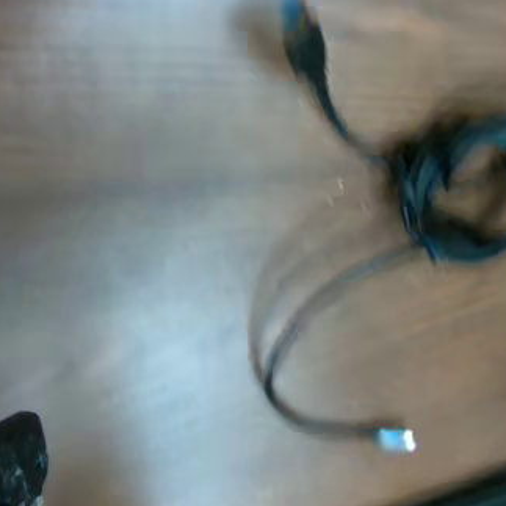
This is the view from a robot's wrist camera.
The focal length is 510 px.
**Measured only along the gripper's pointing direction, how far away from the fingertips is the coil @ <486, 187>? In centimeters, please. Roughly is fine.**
23

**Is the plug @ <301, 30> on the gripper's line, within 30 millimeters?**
No

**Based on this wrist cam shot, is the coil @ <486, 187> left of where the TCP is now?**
No

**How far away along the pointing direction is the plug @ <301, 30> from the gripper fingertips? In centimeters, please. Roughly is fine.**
16

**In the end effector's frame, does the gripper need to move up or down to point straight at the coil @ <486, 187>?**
down

